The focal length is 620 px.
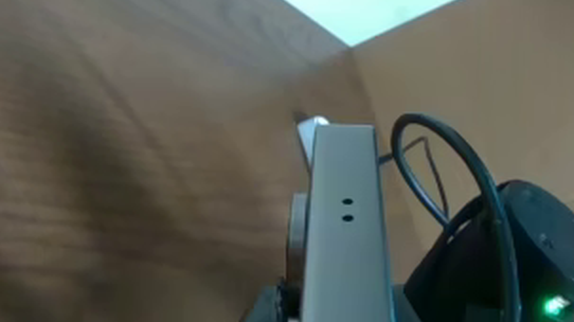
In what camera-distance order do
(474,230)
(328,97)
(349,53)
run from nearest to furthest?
(474,230) < (328,97) < (349,53)

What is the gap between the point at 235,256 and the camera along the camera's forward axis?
509mm

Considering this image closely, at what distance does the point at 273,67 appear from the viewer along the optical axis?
0.76 m

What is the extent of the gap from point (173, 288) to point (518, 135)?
0.76 meters

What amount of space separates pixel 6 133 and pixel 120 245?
9.6 cm

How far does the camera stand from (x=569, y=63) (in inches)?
38.60

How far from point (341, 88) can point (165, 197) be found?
0.61 metres

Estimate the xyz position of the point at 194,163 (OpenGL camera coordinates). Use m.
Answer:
(-0.073, -0.001, -0.505)

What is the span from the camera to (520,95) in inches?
39.84

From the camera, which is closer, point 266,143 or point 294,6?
point 266,143

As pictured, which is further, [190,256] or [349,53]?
[349,53]

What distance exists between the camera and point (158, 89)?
1.615 ft

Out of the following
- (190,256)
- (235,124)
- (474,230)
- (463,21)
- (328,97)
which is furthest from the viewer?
(463,21)

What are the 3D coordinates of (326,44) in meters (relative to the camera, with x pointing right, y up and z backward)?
(0.069, 0.198, -1.034)

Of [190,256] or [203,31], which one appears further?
[203,31]

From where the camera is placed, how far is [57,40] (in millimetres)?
403

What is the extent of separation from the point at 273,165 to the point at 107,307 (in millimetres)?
310

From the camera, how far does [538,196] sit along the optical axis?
0.26 meters

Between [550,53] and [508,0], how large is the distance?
0.12 metres

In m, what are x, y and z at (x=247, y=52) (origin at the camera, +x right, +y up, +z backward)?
(-0.043, 0.123, -0.695)

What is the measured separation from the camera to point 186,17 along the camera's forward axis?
0.58 metres

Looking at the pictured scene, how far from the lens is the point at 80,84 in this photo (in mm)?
408

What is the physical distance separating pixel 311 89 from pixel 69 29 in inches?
18.93
